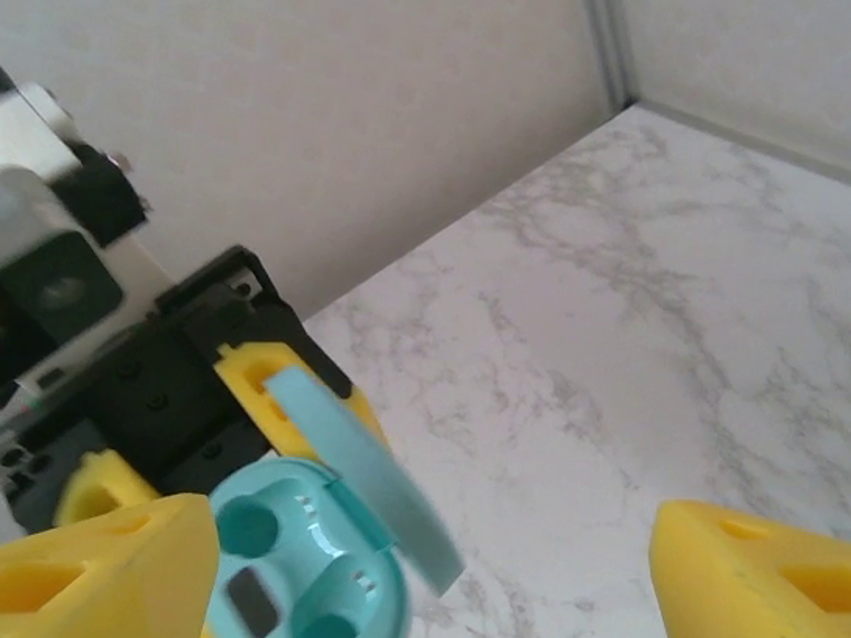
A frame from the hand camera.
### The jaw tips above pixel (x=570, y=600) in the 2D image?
yes

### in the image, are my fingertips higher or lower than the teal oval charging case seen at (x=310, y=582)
higher

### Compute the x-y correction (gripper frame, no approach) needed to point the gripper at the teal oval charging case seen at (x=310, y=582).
left by 1.1 in, then down by 1.9 in

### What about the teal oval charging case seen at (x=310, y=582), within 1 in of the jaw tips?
no

